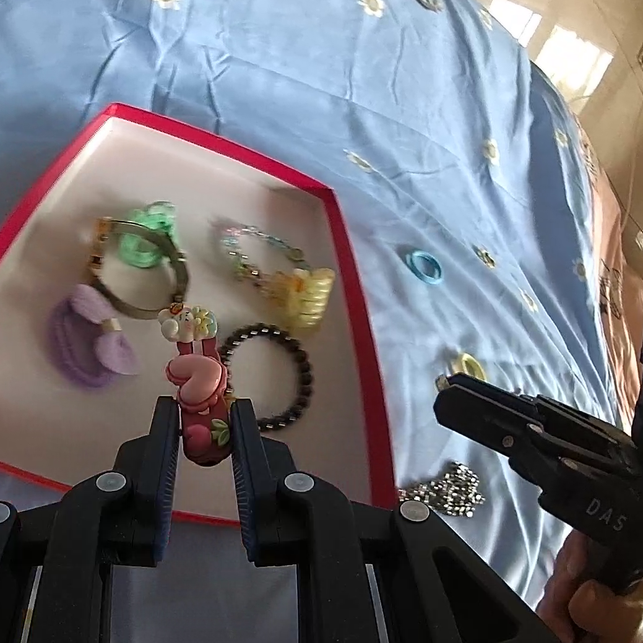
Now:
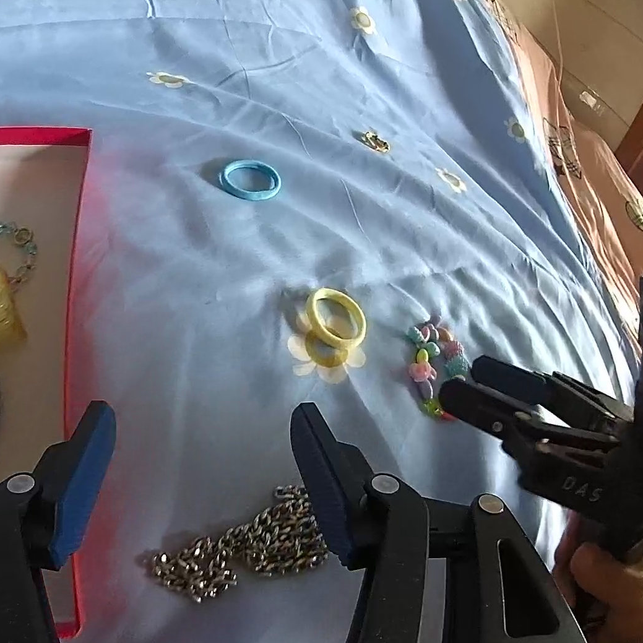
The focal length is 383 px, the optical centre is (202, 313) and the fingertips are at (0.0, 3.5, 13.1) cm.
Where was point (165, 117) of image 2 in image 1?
[372, 197]
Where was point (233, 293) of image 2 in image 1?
[422, 342]
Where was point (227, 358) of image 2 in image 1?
[424, 382]
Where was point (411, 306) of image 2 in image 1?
[506, 381]
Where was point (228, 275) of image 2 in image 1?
[419, 328]
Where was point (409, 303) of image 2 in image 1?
[505, 379]
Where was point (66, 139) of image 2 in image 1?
[311, 189]
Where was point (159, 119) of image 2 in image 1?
[369, 198]
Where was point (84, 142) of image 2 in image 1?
[326, 197]
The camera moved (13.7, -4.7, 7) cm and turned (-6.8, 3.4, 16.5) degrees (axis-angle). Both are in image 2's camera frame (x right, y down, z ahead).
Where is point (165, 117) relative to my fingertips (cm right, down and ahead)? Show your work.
In image 1: (372, 197)
Lens distortion: too large to triangulate
Depth by eye ≈ 27.0 cm
Right of the camera ≈ -2.9 cm
Down from the camera ≈ -15.3 cm
Offset = (right, down, depth) - fingertips = (-2.9, -15.3, 27.0) - (0.0, 3.5, 13.1) = (-2.9, -18.8, 13.9) cm
Between the fingers? no
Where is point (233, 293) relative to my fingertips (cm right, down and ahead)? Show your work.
In image 1: (422, 342)
Lens distortion: too large to triangulate
Depth by eye ≈ 20.4 cm
Right of the camera = (x - centre x) * depth / focal length = (233 - 202) * 20.4 / 383 = 1.7 cm
Down from the camera = (y - centre y) * depth / focal length = (293 - 313) * 20.4 / 383 = -1.1 cm
Offset = (right, down, depth) - fingertips = (1.7, -1.1, 20.4) - (0.0, 3.5, 13.1) = (1.7, -4.6, 7.3) cm
Between the fingers? no
